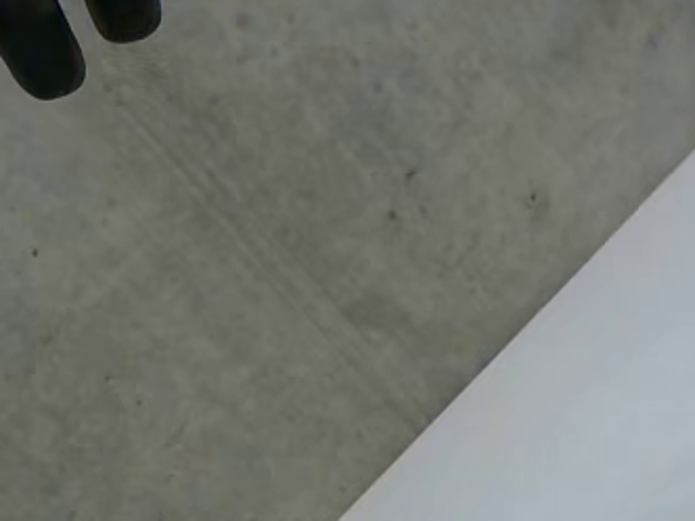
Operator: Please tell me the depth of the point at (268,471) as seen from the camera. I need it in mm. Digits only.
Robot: 662
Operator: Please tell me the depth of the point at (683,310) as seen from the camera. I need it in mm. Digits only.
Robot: 521
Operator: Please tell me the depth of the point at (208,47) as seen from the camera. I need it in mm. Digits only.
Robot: 672
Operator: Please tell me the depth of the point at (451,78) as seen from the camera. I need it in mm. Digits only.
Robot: 726
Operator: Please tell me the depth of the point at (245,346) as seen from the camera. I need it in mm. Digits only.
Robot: 664
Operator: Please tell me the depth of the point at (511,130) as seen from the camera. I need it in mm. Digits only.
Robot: 739
